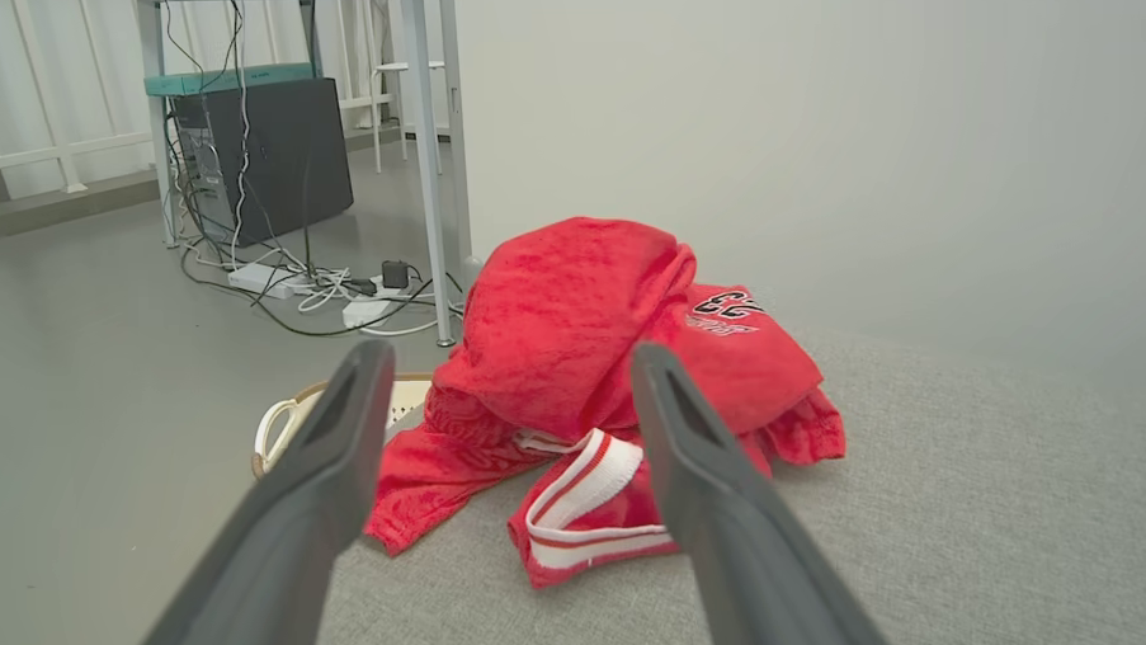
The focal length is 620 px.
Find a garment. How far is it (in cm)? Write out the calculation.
Position in the image: (585, 290)
Edge pixels: (487, 263), (649, 552)
Size in the image = √((649 − 487)² + (552 − 263)²) = 331 px
Physical size ≈ 14.6 cm
Distance from the camera = focal length × physical size / size in the image = 620 × 14.6 / 331 = 27.3 cm
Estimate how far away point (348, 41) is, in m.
2.897
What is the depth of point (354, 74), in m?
2.988
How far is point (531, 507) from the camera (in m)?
0.244
